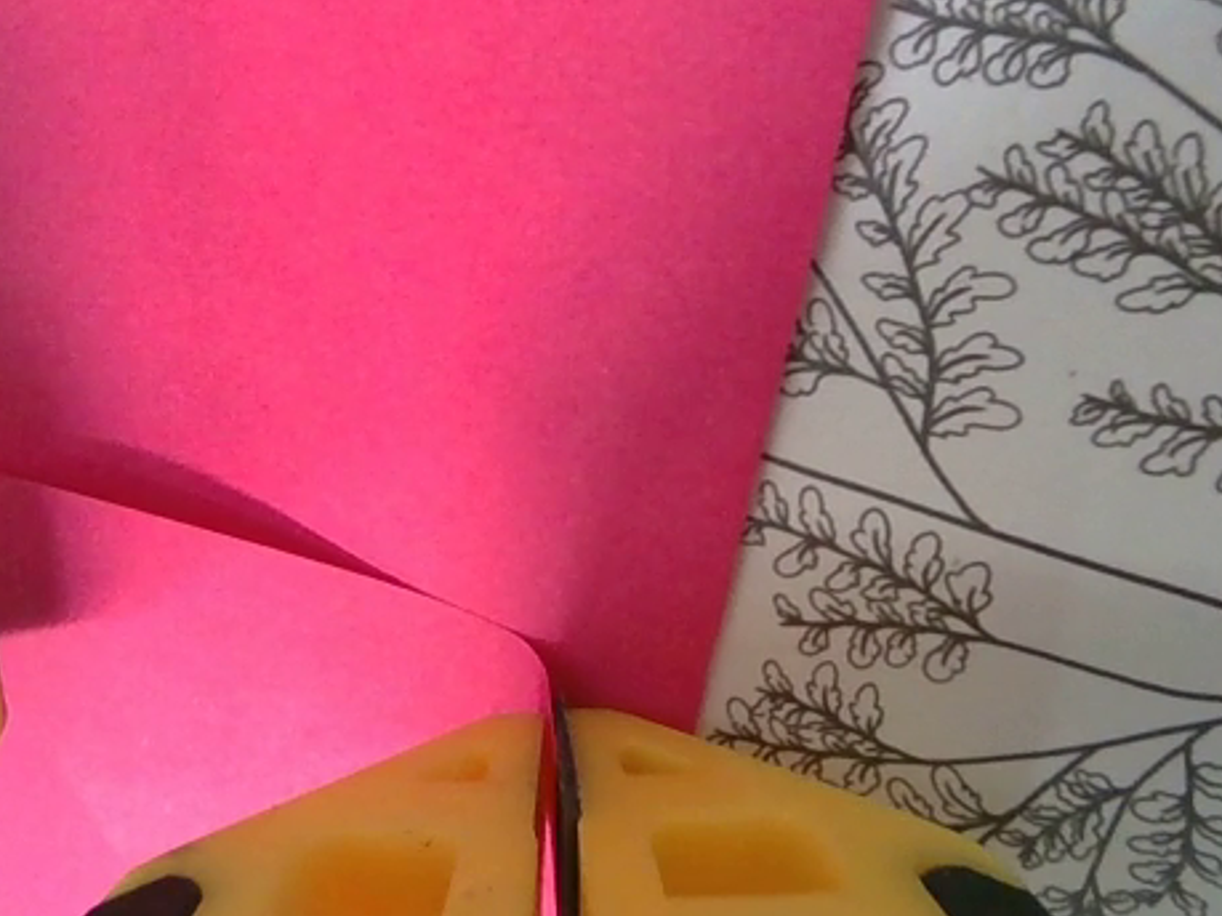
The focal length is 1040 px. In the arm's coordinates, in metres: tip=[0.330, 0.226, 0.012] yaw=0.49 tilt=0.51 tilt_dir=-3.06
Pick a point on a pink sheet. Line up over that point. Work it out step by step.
Pink sheet: pixel (384, 75)
Where the gripper would land: (556, 756)
Gap right in the image: about -0.015 m
Gap up in the image: about 0.060 m
Image right, in the arm's axes = (cos(yaw), sin(yaw)) = (cos(0.49), sin(0.49)) = (0.882, 0.471)
Image up, in the arm's axes = (-sin(yaw), cos(yaw)) = (-0.471, 0.882)
Move = gap right * image right + gap up * image up = -0.015 * (0.882, 0.471) + 0.060 * (-0.471, 0.882) = (-0.041, 0.046) m
Goal = tip + move = (0.330, 0.226) + (-0.041, 0.046) = (0.289, 0.272) m
Distance to move = sqrt((-0.041)^2 + 0.046^2) = 0.062 m
Lined up before the move (within 0.02 m)? 0.062 >= 0.02, so no
